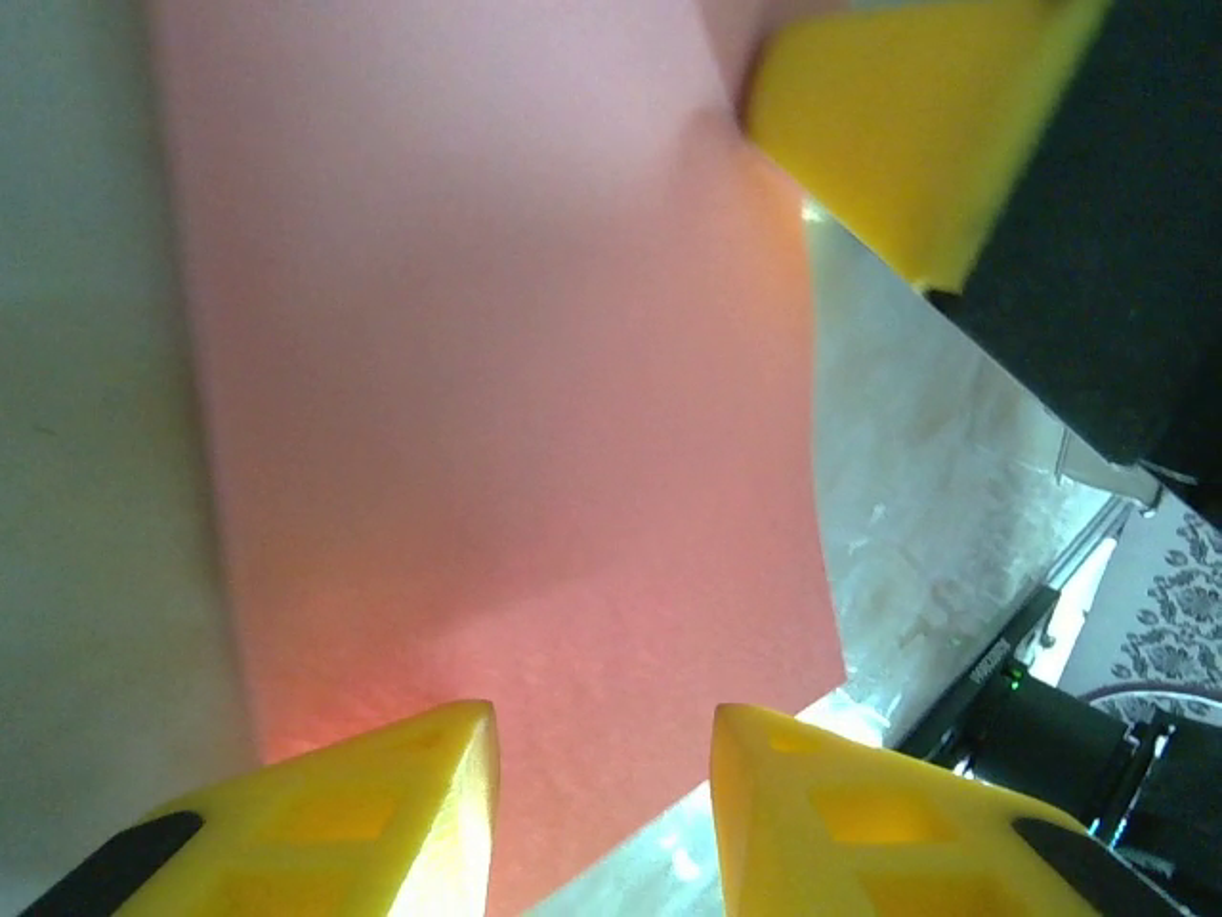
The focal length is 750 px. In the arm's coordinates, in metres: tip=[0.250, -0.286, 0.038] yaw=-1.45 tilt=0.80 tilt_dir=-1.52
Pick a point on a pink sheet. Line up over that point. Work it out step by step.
Pink sheet: at (493, 256)
Spot straight below the gripper: (482, 643)
Error right in the picture ~ 0.006 m
Error up in the picture ~ 0.055 m
Picture right, in the arm's axes = (cos(yaw), sin(yaw)) = (cos(-1.45), sin(-1.45)) = (0.121, -0.993)
Picture up, in the arm's axes = (-sin(yaw), cos(yaw)) = (0.993, 0.121)
Move = error right * picture right + error up * picture up = 0.006 * (0.121, -0.993) + 0.055 * (0.993, 0.121) = (0.055, 0.001) m
Target = tip + move = (0.250, -0.286) + (0.055, 0.001) = (0.305, -0.285) m
Distance to move = sqrt(0.055**2 + 0.001**2) = 0.055 m
Lined up already (within 0.02 m)? 0.055 >= 0.02, so no
